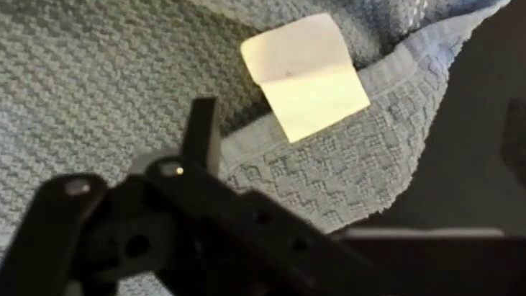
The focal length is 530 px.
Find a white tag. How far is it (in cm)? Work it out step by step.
Location: (297, 58)
Edge pixels: (283, 26), (328, 125)
Size in the image = sqrt((328 - 283)**2 + (125 - 26)**2) = 109 px
Physical size ~ 4.4 cm
Depth = focal length * physical size / size in the image = 530 * 4.4 / 109 = 21.4 cm
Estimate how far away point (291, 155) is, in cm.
21.0
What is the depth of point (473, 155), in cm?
35.9
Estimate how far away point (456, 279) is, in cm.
8.5
